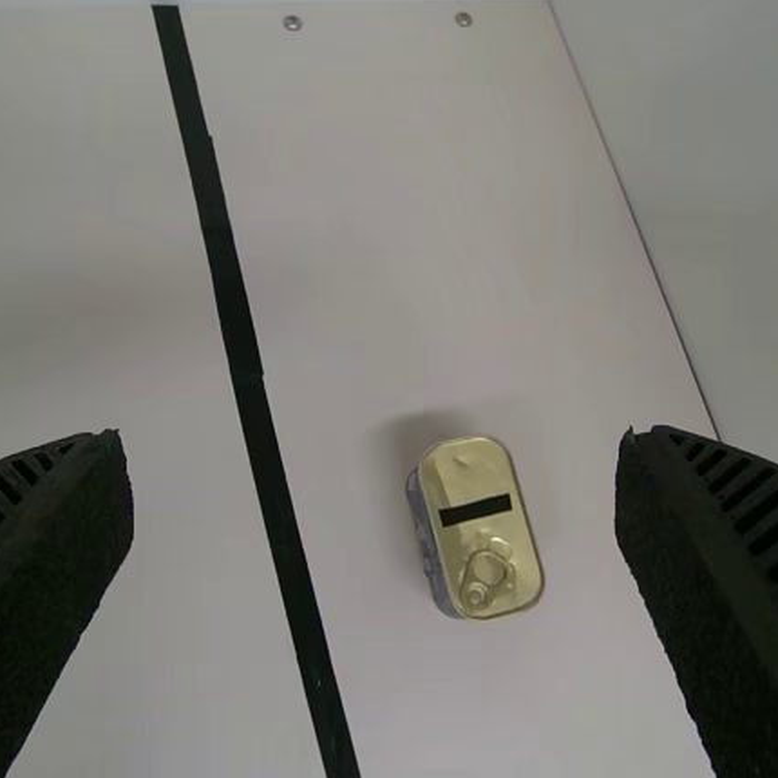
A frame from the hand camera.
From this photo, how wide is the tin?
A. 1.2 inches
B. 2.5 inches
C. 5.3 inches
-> B.
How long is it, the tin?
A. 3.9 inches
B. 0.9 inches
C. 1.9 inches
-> A.
